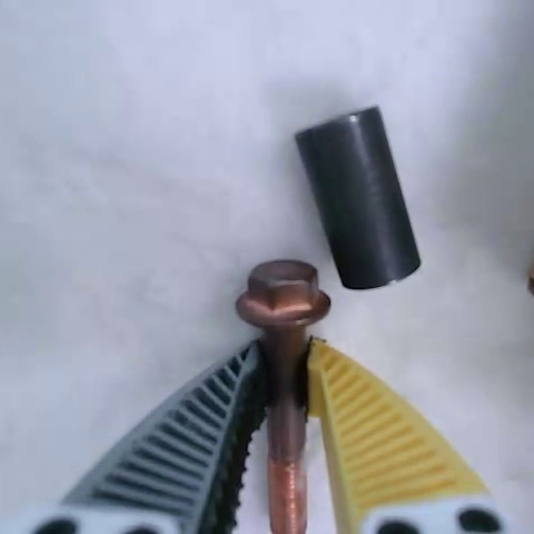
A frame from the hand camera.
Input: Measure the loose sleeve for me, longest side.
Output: 3.9 cm
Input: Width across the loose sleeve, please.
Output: 2.0 cm
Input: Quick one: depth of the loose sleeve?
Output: 11.3 cm
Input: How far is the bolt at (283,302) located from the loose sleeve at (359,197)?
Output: 2.9 cm
